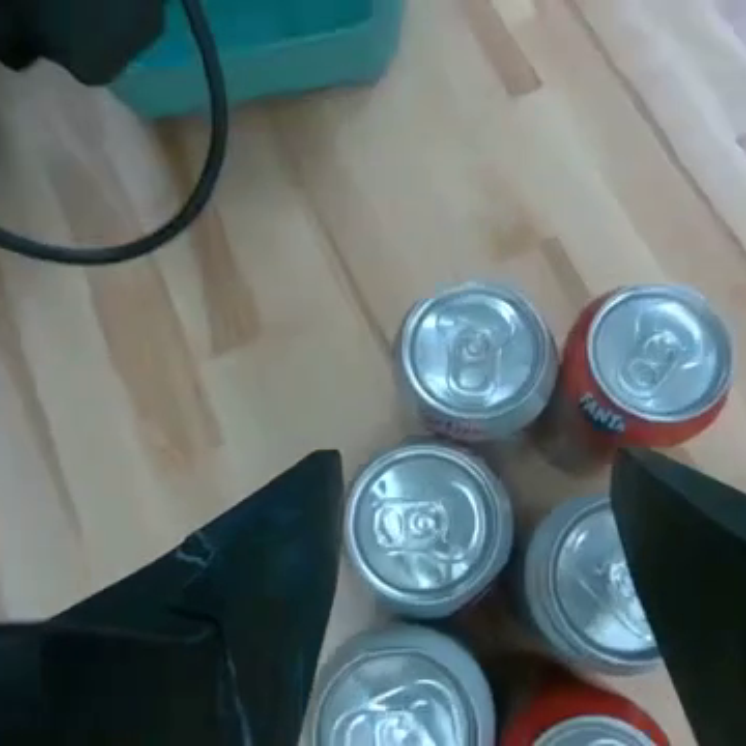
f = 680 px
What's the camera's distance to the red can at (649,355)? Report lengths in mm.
~249mm
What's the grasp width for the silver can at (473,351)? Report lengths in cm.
~6.0cm
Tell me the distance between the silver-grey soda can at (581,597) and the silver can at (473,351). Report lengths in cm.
~9.3cm
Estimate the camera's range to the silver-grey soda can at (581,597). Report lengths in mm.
~227mm
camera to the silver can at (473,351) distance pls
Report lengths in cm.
~25.0cm
